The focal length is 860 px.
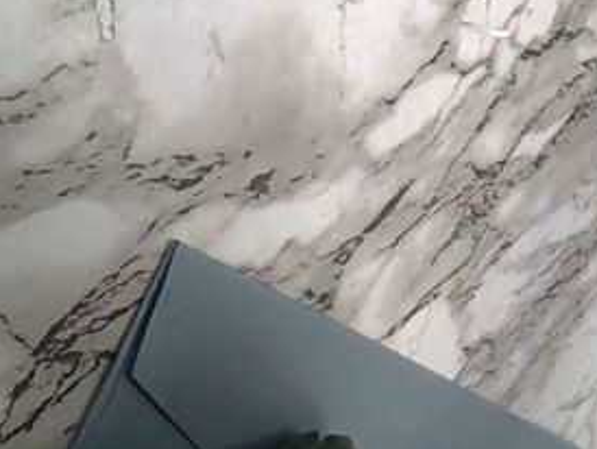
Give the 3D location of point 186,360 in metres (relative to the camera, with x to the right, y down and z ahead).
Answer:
(-0.015, 0.019, 0.118)

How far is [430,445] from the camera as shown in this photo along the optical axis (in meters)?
0.19

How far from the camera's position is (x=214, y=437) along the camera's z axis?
0.13 meters

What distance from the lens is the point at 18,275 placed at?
95mm

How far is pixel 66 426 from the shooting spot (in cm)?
10.7

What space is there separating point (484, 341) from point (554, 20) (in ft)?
0.23

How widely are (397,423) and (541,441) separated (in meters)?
0.10

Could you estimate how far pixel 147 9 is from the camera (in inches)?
3.83

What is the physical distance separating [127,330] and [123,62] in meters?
0.03

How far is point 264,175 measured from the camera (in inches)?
4.72

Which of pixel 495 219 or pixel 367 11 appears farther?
pixel 495 219

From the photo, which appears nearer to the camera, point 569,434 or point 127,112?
point 127,112

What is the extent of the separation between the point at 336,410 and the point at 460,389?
0.05 meters

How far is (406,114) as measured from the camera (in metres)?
0.14

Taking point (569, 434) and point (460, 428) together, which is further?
point (569, 434)

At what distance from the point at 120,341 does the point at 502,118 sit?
0.09 metres

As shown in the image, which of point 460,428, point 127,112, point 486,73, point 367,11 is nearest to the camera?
point 127,112

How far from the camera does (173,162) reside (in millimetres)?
107

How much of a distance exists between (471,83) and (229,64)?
0.06 metres

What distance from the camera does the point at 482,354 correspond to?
0.20 metres

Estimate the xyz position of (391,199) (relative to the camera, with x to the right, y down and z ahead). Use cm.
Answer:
(1.6, -0.4, 14.5)

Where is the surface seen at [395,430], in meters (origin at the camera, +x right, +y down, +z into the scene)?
(0.020, 0.043, 0.174)

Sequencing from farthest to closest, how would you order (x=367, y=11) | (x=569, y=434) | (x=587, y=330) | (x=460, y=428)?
(x=569, y=434) → (x=587, y=330) → (x=460, y=428) → (x=367, y=11)
